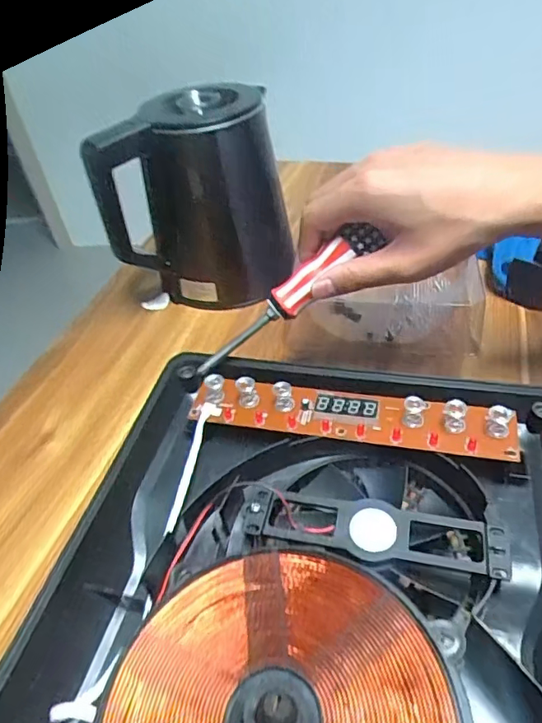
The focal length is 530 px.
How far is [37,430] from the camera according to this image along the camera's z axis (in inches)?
17.15

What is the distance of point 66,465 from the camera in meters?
0.406

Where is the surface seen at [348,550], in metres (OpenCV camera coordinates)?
(0.042, 0.102, 0.283)

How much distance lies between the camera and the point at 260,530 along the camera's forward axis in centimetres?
29.7

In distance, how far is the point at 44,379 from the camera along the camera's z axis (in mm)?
489

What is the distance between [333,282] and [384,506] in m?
0.146

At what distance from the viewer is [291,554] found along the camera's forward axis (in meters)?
0.281

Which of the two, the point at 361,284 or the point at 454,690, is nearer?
the point at 454,690

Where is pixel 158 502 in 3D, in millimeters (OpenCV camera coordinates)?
(-73, 92, 344)

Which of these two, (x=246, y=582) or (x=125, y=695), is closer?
(x=125, y=695)

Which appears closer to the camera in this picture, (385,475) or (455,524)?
(455,524)

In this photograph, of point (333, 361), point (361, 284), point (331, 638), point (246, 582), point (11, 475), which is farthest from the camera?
point (333, 361)

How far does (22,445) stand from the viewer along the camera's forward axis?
16.73 inches

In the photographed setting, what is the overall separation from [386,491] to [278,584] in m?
0.100

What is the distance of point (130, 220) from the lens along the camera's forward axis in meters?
0.518

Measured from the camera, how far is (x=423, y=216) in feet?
1.024

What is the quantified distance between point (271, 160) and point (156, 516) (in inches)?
13.88

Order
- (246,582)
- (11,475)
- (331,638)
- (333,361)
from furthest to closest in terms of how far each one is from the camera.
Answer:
(333,361), (11,475), (246,582), (331,638)

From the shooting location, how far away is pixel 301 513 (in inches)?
12.03

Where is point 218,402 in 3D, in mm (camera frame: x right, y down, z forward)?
(-37, 29, 369)

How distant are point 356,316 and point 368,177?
0.195 metres

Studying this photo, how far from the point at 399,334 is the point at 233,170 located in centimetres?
22.4

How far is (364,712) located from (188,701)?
3.07 inches
